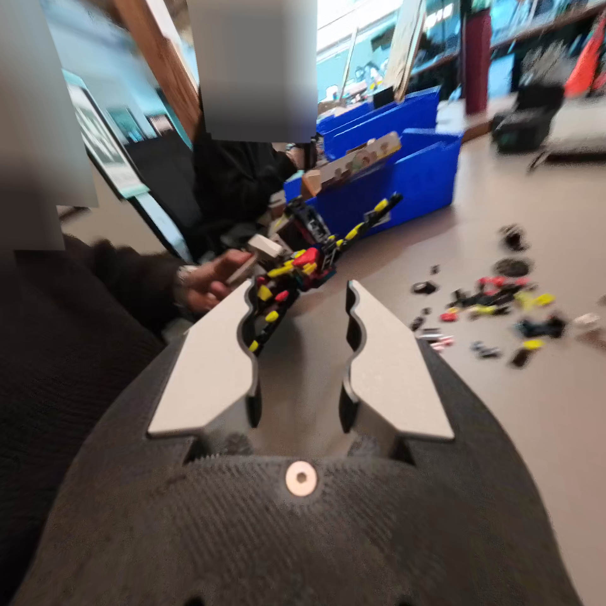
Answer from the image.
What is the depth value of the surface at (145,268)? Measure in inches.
14.4 in, roughly.

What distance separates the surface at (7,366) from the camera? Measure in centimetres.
Its depth is about 18.6 cm.

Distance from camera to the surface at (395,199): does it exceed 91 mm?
yes

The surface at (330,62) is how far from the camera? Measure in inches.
It's about 171.9 in away.

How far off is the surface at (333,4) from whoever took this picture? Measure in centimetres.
435.0 cm from the camera.

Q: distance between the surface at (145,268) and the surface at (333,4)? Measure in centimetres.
Straight line: 648.3 cm.

